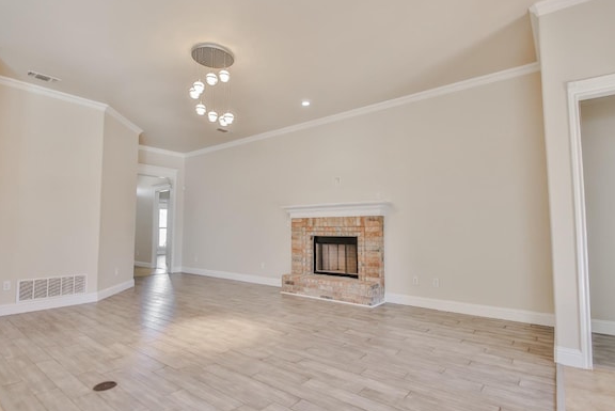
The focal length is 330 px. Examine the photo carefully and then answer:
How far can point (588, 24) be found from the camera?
111 inches

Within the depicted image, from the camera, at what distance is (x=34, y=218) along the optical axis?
485 centimetres

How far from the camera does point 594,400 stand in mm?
2171

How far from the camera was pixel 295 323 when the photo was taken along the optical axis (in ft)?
13.3

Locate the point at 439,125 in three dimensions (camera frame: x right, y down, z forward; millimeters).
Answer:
(1930, -1166, 4726)

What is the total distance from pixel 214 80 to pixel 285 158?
3.20 m

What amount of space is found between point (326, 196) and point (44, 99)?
4.56 meters

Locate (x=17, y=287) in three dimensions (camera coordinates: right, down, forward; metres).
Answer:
(-4.00, 1.14, 4.67)

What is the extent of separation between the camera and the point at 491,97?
4.29 m

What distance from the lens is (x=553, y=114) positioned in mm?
2894

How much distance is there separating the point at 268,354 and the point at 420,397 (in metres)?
1.41

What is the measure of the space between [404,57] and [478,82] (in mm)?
1276

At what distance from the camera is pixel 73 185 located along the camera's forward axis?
5.23 m

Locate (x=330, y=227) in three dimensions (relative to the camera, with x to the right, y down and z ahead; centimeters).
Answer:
(41, 39, 571)

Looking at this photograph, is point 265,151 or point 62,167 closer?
point 62,167

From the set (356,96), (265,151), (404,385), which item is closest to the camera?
(404,385)

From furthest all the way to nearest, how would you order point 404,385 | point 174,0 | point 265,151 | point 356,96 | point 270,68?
point 265,151
point 356,96
point 270,68
point 174,0
point 404,385

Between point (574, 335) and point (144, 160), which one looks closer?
point (574, 335)

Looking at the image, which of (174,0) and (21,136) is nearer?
(174,0)

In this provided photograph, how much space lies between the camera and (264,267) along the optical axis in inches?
268

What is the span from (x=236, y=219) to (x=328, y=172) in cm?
260

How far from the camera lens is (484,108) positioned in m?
4.34

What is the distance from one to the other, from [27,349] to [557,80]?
5.61 metres
